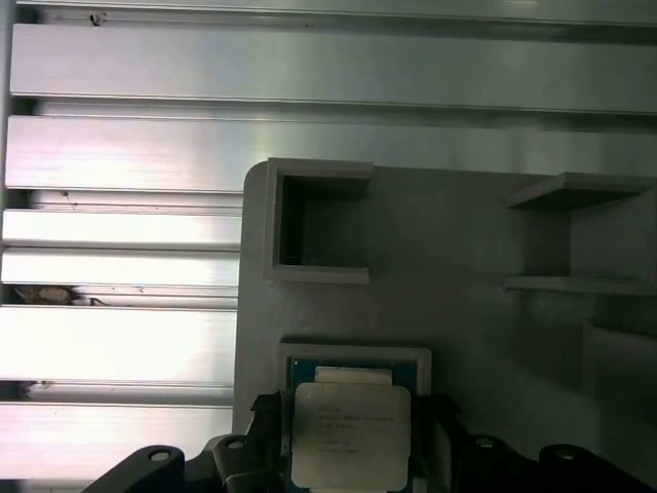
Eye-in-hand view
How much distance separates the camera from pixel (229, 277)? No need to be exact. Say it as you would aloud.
One hundred sixty-nine millimetres
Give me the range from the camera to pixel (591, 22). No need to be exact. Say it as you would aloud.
One hundred seventy-six millimetres
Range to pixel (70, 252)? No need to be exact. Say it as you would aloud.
One hundred sixty-nine millimetres
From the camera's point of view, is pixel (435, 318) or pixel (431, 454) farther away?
Pixel (435, 318)
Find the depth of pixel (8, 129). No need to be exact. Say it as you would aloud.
One hundred seventy millimetres
